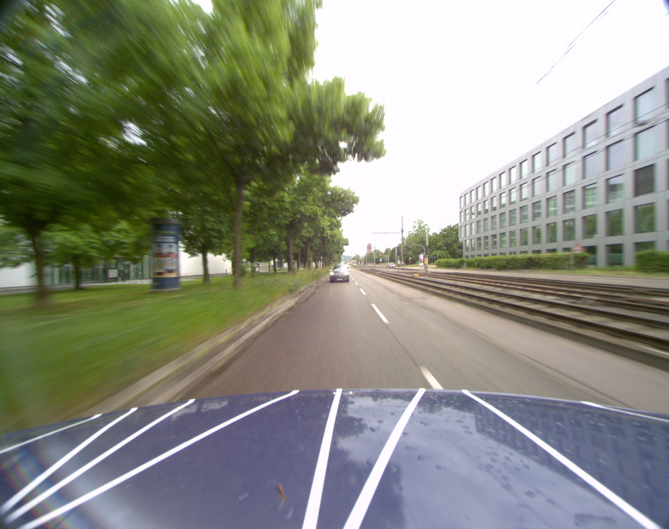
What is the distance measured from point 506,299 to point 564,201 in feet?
106

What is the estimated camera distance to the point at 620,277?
1795 cm

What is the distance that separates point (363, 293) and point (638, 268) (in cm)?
2222

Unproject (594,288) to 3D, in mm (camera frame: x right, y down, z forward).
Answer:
(13940, 1299, 12849)

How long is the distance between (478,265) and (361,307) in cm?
3666

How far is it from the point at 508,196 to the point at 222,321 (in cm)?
4971

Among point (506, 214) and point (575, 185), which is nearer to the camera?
point (575, 185)

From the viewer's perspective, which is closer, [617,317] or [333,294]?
[617,317]

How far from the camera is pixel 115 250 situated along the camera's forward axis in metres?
23.1

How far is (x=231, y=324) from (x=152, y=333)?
6.47 ft

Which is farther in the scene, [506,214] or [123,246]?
[506,214]

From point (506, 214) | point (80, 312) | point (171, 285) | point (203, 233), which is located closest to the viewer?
point (80, 312)

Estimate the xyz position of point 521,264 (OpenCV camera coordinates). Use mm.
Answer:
(22740, 60, 29268)

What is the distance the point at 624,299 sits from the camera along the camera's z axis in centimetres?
955

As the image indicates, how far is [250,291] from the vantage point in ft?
29.9

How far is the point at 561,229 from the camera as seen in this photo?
31.1 m

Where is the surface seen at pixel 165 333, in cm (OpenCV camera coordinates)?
(-251, 103, 370)

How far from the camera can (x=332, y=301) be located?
10.9 meters

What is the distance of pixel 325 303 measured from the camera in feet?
34.2

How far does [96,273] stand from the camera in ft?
102

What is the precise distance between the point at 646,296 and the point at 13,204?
71.5 ft

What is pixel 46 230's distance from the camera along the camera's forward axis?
917 cm

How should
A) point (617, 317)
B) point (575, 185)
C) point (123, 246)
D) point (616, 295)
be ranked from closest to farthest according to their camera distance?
point (617, 317), point (616, 295), point (123, 246), point (575, 185)
